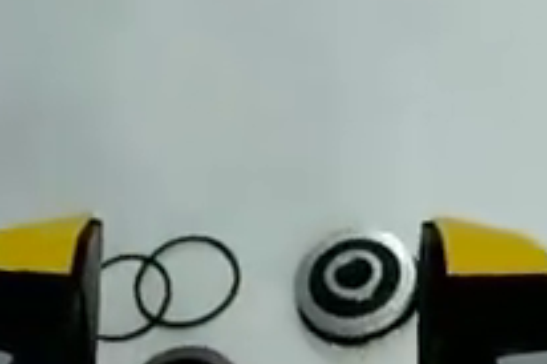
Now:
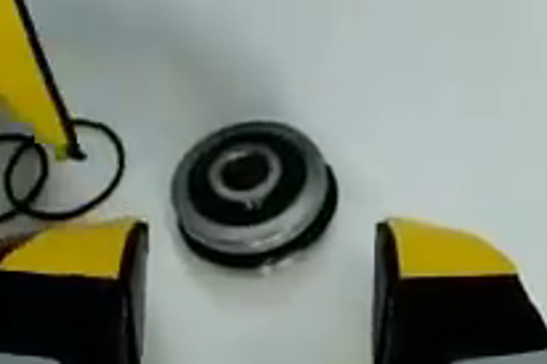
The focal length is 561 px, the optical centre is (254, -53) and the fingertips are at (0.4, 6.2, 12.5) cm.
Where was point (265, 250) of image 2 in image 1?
[374, 331]
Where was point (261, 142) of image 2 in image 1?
[363, 248]
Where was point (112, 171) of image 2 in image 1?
[230, 279]
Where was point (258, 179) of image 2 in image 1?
[365, 278]
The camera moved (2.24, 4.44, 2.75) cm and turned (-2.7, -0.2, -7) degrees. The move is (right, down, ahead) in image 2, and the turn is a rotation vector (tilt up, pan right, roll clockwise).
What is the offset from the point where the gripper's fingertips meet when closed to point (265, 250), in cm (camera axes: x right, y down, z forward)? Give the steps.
In image 1: (374, 331)
Lens distortion: too large to triangulate
Estimated depth: about 12.2 cm
Right of the camera: about 0.3 cm
Down from the camera: about 7.3 cm
From the fingertips = (right, down, depth) - fingertips = (0.3, 7.3, 12.2) - (0.4, 6.2, 12.5) = (-0.1, 1.1, -0.3) cm
Is that point where the fingertips would close? maybe
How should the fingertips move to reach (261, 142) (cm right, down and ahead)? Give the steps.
In image 1: (363, 248)
Lens distortion: too large to triangulate
Estimated depth: about 14.5 cm
Right of the camera: about 0.2 cm
Down from the camera: about 5.3 cm
From the fingertips = (right, down, depth) - fingertips = (0.2, 5.3, 14.5) - (0.4, 6.2, 12.5) = (-0.2, -0.9, 2.0) cm
Is that point where the fingertips would close? no
